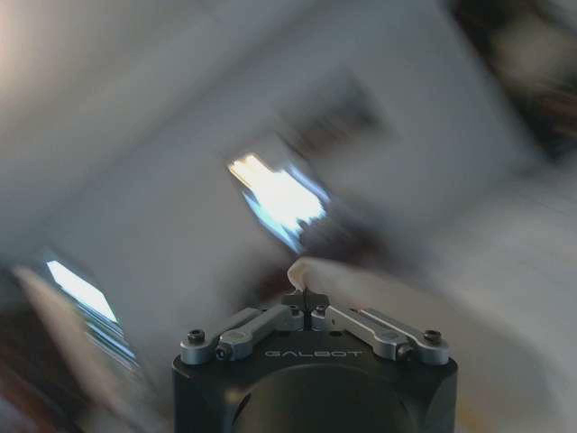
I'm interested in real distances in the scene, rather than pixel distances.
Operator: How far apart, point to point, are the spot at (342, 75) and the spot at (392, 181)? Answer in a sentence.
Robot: My estimate is 3.5 ft.
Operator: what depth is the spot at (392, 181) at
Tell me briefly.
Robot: Maybe 10.7 ft.
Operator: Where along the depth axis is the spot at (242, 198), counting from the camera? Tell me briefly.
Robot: Roughly 10.9 ft.
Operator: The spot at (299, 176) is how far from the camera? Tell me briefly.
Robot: Depth: 10.7 ft.
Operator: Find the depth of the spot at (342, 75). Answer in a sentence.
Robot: That's 10.3 ft.
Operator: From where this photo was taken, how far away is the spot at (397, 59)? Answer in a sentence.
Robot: It's 10.2 ft away.
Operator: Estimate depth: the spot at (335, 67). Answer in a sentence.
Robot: The spot at (335, 67) sits about 10.2 ft away.
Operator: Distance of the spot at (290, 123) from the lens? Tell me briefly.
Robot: Depth: 10.5 ft.
